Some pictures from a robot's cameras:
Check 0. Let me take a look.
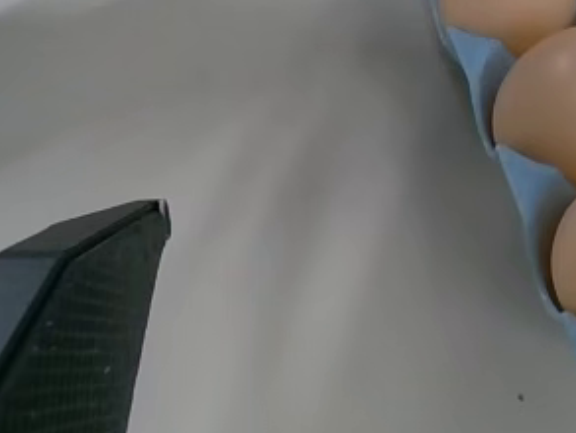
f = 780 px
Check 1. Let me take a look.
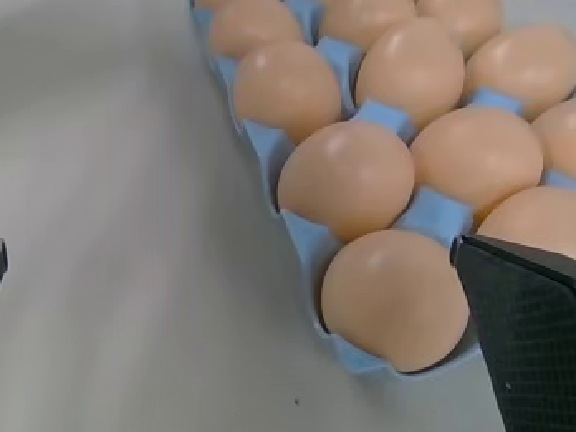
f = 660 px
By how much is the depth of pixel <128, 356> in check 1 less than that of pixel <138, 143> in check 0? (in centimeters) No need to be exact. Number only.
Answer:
5
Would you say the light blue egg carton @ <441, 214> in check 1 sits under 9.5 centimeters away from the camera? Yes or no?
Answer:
no
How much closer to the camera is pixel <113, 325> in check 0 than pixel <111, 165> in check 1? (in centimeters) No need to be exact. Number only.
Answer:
18
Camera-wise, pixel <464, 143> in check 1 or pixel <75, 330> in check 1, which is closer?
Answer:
pixel <75, 330> in check 1
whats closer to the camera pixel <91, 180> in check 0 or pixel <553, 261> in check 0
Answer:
pixel <553, 261> in check 0
